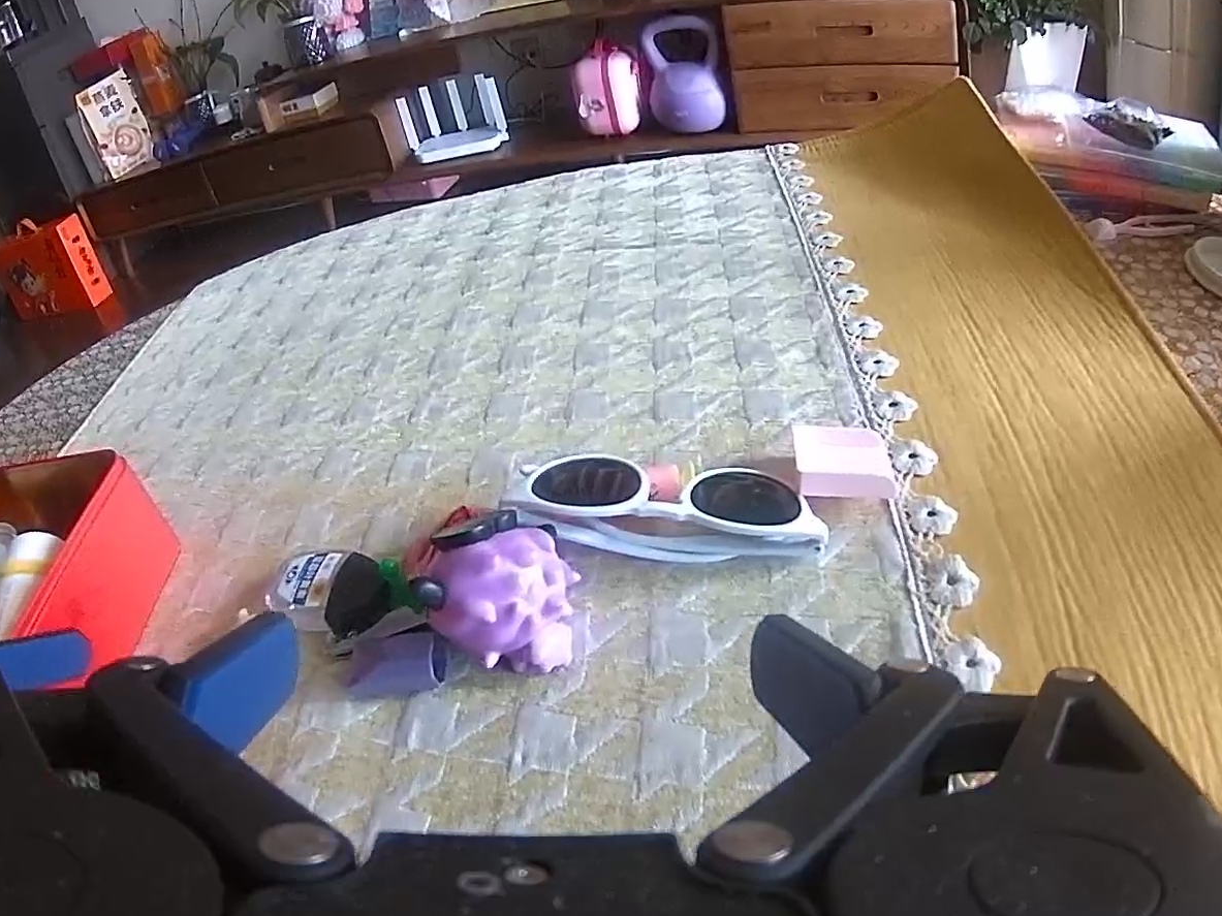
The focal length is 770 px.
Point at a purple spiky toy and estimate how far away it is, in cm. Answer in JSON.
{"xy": [506, 606], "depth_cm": 24.3}
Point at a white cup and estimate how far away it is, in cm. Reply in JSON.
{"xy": [30, 556], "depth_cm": 30.4}
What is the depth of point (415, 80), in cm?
174.6
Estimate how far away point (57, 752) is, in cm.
7.5
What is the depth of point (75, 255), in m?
2.041
